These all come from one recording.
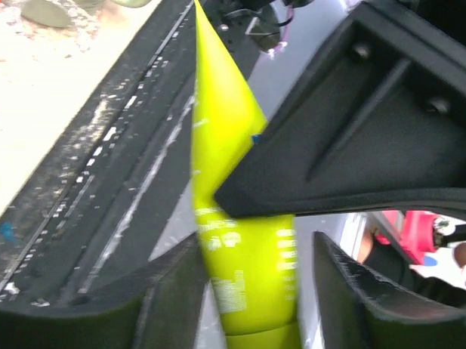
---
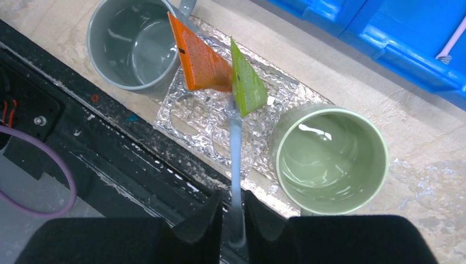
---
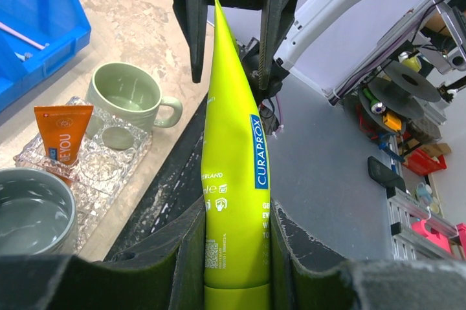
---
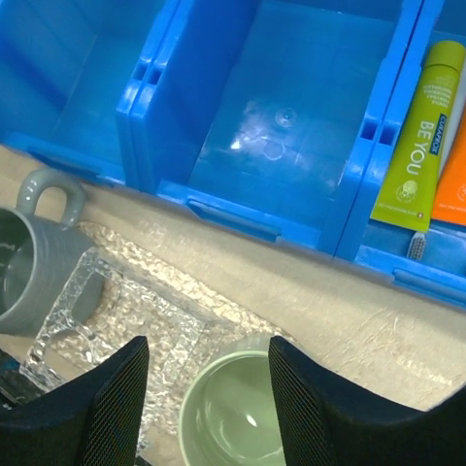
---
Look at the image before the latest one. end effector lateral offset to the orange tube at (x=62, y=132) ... left 7.2 inches
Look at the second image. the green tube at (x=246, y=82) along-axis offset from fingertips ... 1.8 inches
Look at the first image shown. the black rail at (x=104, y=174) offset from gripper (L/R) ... left 6.9 inches
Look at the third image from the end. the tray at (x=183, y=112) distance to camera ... 8.6 inches
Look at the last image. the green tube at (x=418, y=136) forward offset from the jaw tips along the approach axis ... 8.0 inches
